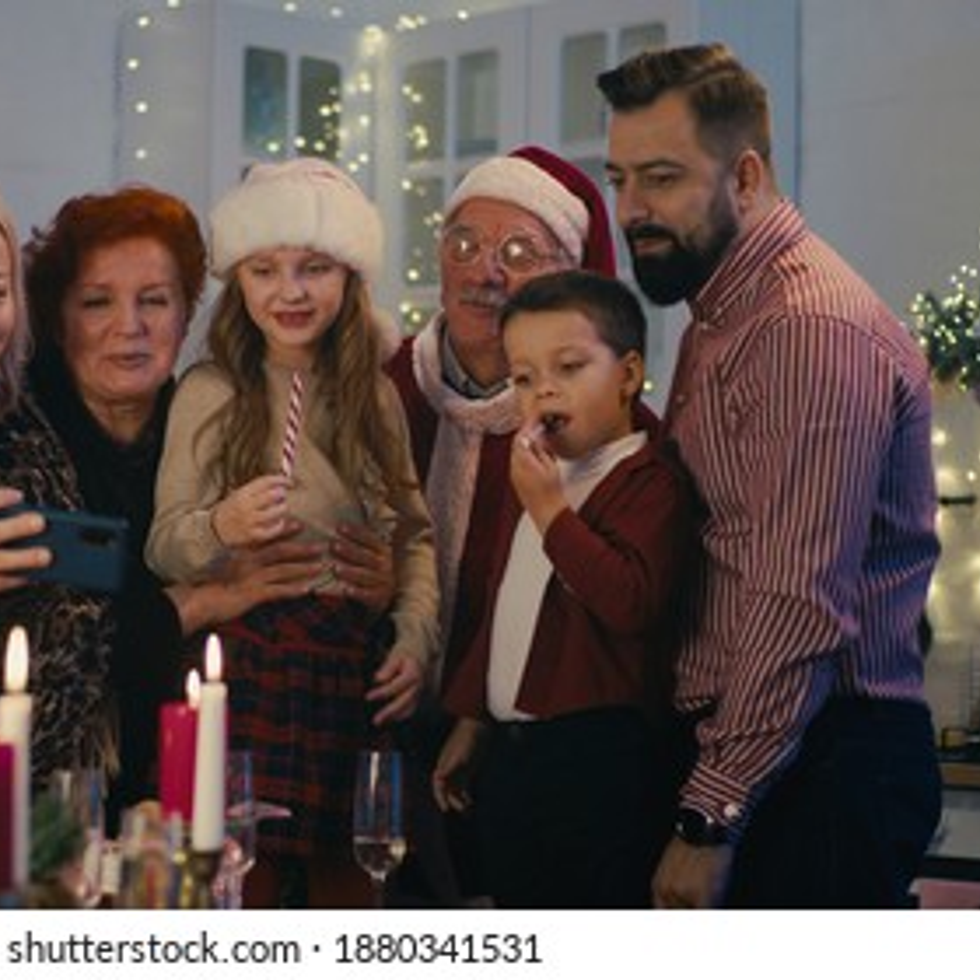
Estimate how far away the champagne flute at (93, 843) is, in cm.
245.4
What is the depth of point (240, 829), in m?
2.582
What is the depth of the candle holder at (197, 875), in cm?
202.5
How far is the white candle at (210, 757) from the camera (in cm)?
197.8
